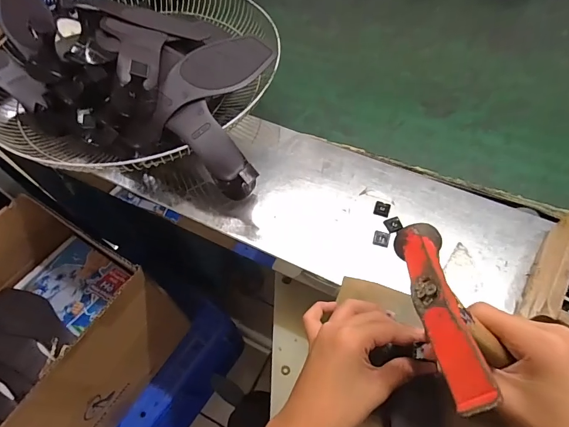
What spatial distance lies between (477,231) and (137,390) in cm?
75.0

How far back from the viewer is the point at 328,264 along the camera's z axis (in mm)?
435

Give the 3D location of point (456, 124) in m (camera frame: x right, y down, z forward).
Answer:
(0.267, -0.137, 0.571)

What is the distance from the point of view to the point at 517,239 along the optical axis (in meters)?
0.453

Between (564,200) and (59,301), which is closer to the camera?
(564,200)

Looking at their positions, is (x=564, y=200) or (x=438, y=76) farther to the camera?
(x=438, y=76)

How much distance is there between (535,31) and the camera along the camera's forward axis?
69.3 cm

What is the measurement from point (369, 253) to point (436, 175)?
18.9 centimetres

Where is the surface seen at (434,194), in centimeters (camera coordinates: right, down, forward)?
(20.0, -2.6, 49.0)

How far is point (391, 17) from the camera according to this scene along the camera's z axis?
75.7 cm

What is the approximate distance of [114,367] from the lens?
2.131 feet

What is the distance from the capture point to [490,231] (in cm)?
45.6

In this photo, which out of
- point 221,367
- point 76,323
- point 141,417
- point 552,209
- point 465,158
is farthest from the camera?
point 221,367

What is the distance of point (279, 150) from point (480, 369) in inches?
16.13

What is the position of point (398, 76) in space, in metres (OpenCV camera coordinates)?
(0.197, -0.237, 0.637)

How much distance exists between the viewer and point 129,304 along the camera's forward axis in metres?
0.603

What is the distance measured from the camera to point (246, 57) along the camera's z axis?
0.475 m

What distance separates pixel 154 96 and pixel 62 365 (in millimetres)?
403

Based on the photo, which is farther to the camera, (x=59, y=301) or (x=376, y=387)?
(x=59, y=301)

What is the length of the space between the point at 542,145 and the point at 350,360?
0.484 m

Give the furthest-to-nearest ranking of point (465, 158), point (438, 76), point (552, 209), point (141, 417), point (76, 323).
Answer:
point (141, 417), point (76, 323), point (438, 76), point (465, 158), point (552, 209)

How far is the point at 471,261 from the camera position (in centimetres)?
43.3

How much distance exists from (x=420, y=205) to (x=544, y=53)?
1.442 feet
